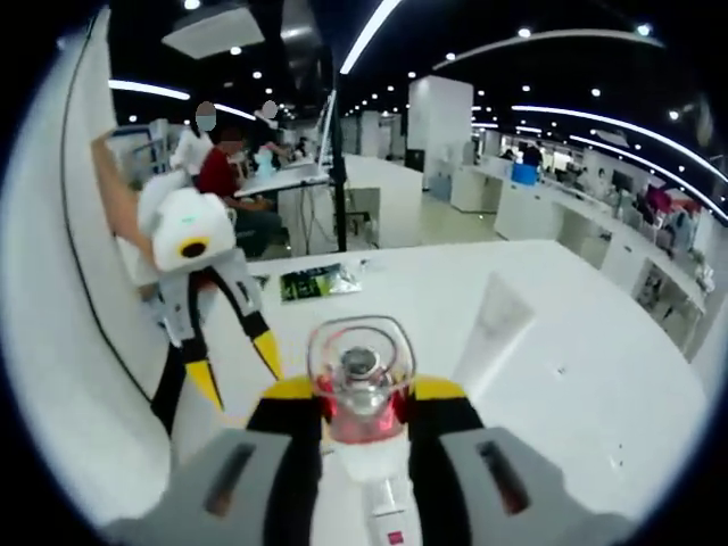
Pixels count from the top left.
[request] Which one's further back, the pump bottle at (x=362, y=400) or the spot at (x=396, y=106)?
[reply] spot at (x=396, y=106)
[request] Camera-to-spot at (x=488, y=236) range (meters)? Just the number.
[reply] 2.63
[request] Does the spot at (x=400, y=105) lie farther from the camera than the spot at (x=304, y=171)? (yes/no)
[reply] yes
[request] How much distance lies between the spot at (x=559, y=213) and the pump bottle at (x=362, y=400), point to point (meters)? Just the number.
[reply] 2.83
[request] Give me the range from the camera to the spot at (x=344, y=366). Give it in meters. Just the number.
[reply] 0.08
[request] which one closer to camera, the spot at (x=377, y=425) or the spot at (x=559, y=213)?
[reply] spot at (x=377, y=425)
